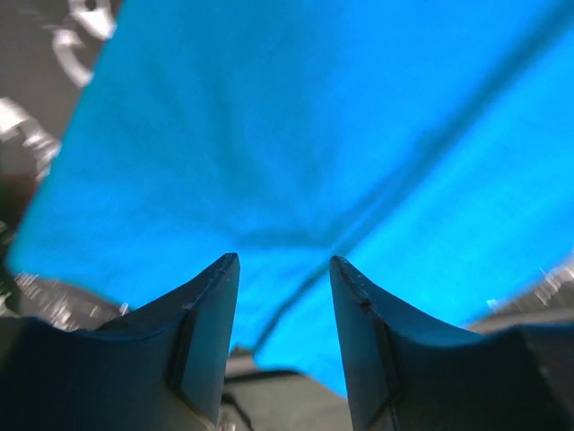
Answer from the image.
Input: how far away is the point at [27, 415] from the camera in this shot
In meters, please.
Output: approximately 0.035 m
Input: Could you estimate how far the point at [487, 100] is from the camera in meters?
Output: approximately 0.136 m
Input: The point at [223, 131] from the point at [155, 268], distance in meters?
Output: approximately 0.089 m
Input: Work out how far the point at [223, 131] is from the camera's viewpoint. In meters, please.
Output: approximately 0.143 m
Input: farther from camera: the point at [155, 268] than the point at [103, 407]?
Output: yes
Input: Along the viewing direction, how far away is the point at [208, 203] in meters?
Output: approximately 0.164 m
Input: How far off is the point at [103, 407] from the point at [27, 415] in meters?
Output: approximately 0.016 m
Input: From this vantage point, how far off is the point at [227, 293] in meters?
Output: approximately 0.124 m
